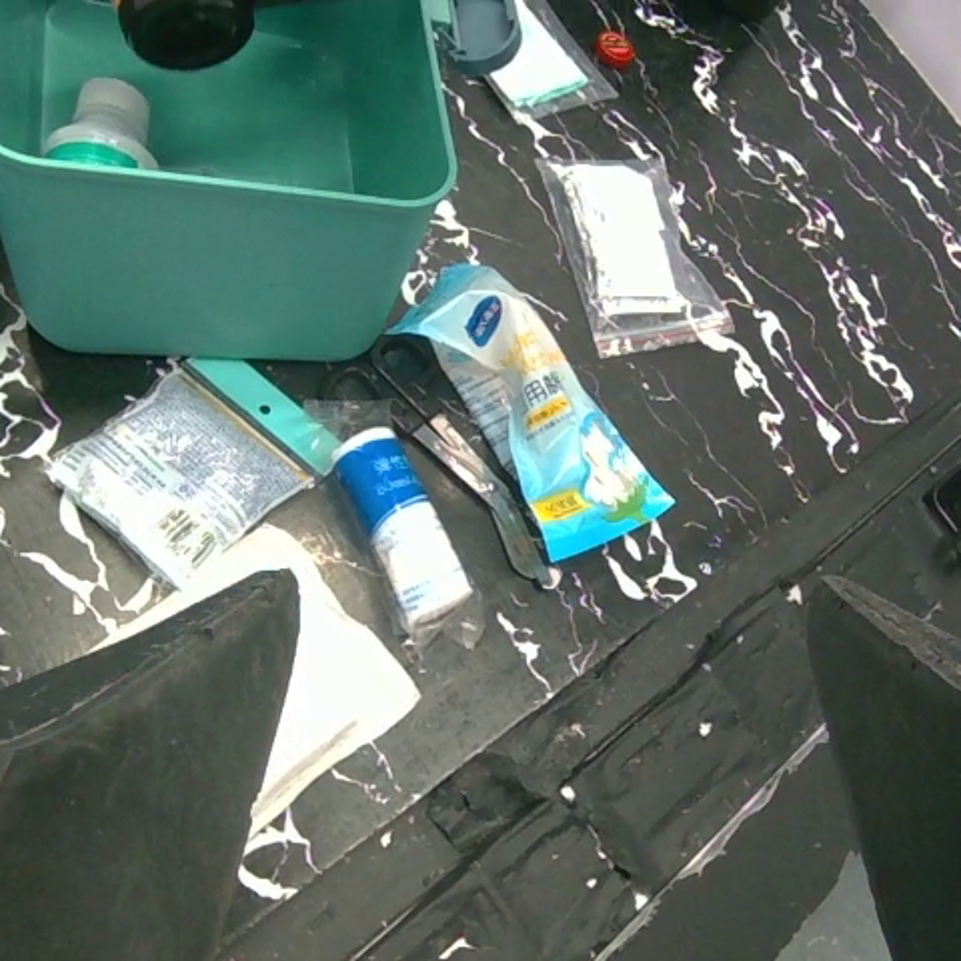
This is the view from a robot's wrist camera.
From the camera's angle, does the white bottle at (99, 141) head right if it's pushed away from the blue pouch at (593, 491)?
Answer: No
In a pixel editor, which arrow, left or right, would you hold to drag a marker placed on the white bottle at (99, 141) over to the blue pouch at (593, 491)?
Answer: Right
If you crop this photo a little at a time from the top edge, which of the white bottle at (99, 141) or the blue pouch at (593, 491) gets cut off first?
Answer: The white bottle
